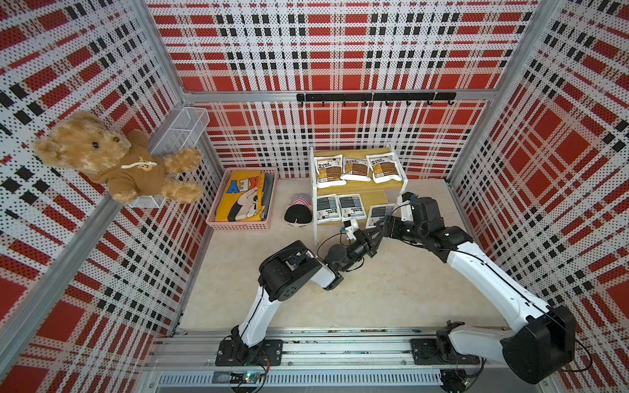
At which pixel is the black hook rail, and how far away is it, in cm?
(385, 97), 92.8 cm
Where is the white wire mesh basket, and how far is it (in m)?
(185, 129), 0.793 m
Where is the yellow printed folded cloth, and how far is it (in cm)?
(241, 199), 106.3 cm
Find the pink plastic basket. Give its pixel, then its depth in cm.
(242, 200), 106.3 cm
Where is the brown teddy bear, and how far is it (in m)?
(79, 140), 0.488 m
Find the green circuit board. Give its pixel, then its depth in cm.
(235, 377), 73.2 cm
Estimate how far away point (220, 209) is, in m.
1.056
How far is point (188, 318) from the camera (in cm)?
83.5
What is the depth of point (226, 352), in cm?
74.4
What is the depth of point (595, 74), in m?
0.605
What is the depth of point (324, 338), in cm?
78.3
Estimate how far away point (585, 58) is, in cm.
62.9
